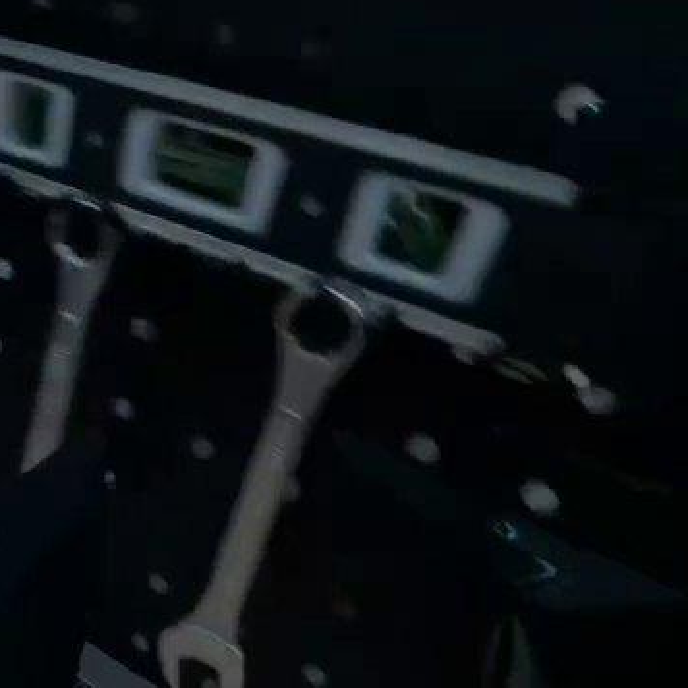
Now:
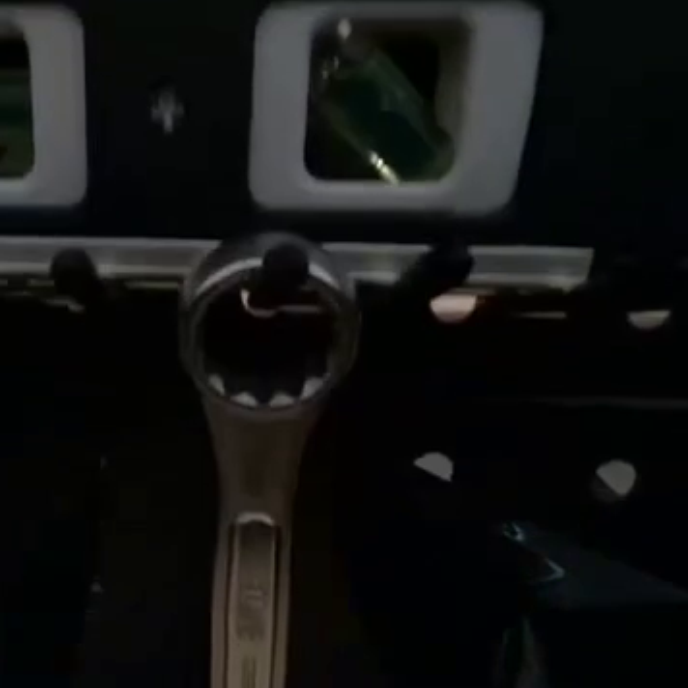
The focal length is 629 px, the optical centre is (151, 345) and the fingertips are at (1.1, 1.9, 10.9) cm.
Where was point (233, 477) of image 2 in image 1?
[287, 389]
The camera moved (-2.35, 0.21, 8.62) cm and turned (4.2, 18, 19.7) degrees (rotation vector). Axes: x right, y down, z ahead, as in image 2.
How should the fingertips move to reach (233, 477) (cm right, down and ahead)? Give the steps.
Match in image 1: (287, 389)
Lens distortion: small
Corrected for the turn = (287, 389) rotated by (-4.2, -18, -19.7) degrees = (106, 419)
Disparity in x = 106 - 233 = -127 px
Pixels from centre = 106 - 151 = -45 px
Depth = (focal length * move right - pixels from centre * move ahead) / disparity = (629 * (-2.35) - (-45) * 8.62) / (-127) = (-1478.15 - (-387.9)) / (-127) = -1090.25 / (-127) = 8.6 cm
Right of the camera = (x - centre x) * depth / focal length = (233 - 151) * 8.6 / 629 = 1.1 cm
Down from the camera = (y - centre y) * depth / focal length = (477 - 345) * 8.6 / 629 = 1.8 cm
Offset = (right, down, depth) - fingertips = (1.1, 1.8, 8.6) - (1.1, 1.9, 10.9) = (0.0, -0.1, -2.3) cm
Would closing now pinch that exact spot? yes
